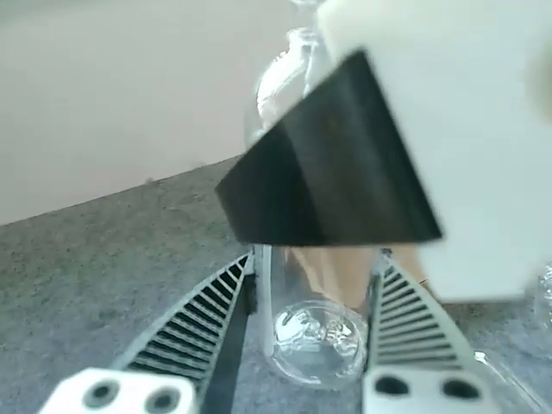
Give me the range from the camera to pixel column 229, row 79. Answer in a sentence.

Along the camera's viewing axis, pixel column 229, row 79 is 17.5 inches out.

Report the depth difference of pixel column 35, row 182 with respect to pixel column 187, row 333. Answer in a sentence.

The distance from the camera to pixel column 35, row 182 minus the distance to pixel column 187, row 333 comes out to 14.5 inches.

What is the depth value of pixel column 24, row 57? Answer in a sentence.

The range from the camera to pixel column 24, row 57 is 15.3 inches.

